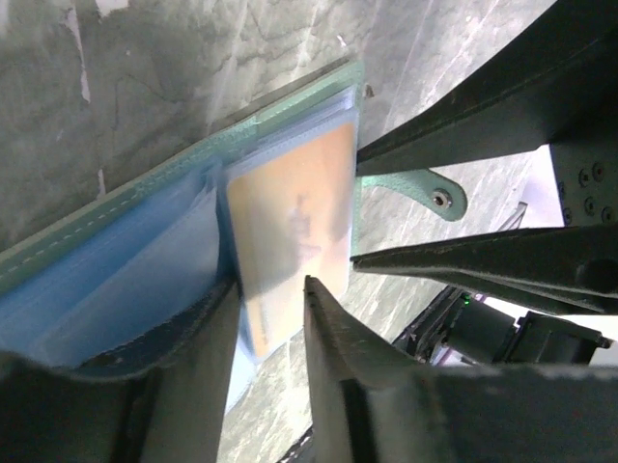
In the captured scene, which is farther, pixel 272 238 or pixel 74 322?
pixel 272 238

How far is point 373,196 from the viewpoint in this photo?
0.220 metres

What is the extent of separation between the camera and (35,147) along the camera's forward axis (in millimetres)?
83

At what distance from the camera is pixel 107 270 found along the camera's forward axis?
101mm

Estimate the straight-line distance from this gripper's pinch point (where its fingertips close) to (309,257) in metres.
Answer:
0.021

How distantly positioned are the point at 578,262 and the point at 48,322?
0.127 m

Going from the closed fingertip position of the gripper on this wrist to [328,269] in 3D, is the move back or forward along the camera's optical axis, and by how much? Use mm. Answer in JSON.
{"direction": "forward", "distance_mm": 28}

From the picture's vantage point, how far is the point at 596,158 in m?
0.139

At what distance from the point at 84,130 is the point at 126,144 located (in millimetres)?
11

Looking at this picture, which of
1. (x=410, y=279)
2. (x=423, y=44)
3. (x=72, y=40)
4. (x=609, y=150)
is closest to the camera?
(x=72, y=40)

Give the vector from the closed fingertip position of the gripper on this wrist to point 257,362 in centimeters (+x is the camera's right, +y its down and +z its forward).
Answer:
(-0.7, 3.6, 2.2)

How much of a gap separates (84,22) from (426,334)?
0.398 meters

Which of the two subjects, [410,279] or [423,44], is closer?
[423,44]

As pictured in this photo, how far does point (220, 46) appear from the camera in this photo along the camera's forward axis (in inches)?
4.32

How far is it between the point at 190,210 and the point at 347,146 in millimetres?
63

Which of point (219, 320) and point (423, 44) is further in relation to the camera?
point (423, 44)

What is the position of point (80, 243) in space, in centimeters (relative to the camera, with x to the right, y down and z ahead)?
(-5.5, 0.3, 9.7)

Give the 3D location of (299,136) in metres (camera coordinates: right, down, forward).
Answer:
(-0.003, -0.030, 0.133)

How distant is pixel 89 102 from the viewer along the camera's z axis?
88 millimetres

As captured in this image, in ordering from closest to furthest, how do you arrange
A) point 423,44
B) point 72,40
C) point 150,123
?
point 72,40 < point 150,123 < point 423,44

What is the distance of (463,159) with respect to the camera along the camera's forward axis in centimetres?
15.8

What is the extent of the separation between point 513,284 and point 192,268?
102 millimetres

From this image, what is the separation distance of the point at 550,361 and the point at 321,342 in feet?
1.275

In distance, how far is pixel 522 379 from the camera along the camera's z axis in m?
0.034

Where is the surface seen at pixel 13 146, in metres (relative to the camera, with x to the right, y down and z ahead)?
(-0.059, -0.017, 0.079)

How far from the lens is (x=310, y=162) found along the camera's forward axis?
139 mm

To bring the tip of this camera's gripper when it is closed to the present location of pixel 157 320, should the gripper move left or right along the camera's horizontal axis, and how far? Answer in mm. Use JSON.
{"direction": "left", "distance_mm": 29}
